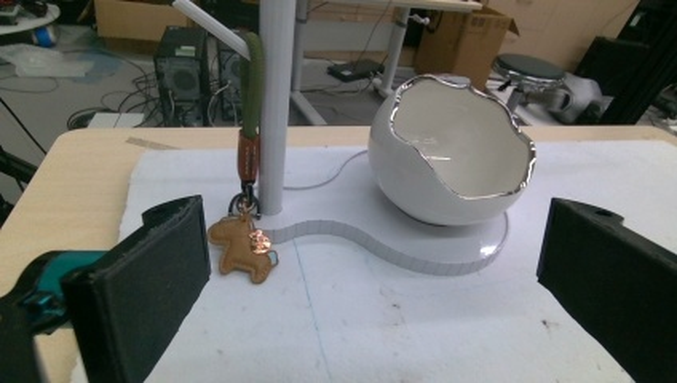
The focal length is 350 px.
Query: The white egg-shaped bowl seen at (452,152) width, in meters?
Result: 0.127 m
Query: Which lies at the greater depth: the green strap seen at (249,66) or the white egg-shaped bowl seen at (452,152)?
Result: the white egg-shaped bowl
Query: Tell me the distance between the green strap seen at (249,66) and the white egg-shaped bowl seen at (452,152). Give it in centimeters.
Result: 21.3 cm
